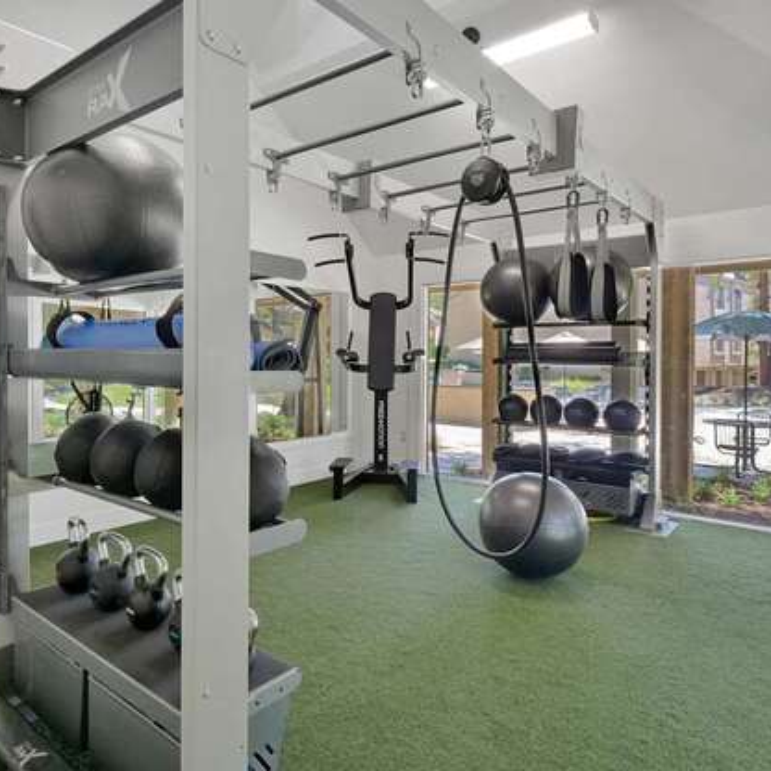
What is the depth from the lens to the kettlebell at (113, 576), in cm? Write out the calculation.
Edge pixels: (113, 530), (108, 611)
Real span parallel to the image plane ≈ 22.8 cm
Span in the image = √((113 - 108)² + (611 - 530)²) = 81 px
Focal length ≈ 630 px
Depth = focal length · real span / span in the image = 630 · 22.8 / 81 = 177.3 cm
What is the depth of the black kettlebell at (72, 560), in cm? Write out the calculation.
Edge pixels: (72, 517), (72, 594)
Real span parallel to the image plane ≈ 23.0 cm
Span in the image = 594 - 517 = 77 px
Depth = focal length · real span / span in the image = 630 · 23.0 / 77 = 188.2 cm
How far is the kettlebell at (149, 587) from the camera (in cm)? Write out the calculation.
Edge pixels: (151, 546), (142, 630)
Real span parallel to the image plane ≈ 22.3 cm
Span in the image = √((151 - 142)² + (630 - 546)²) = 84 px
Depth = focal length · real span / span in the image = 630 · 22.3 / 84 = 167.2 cm
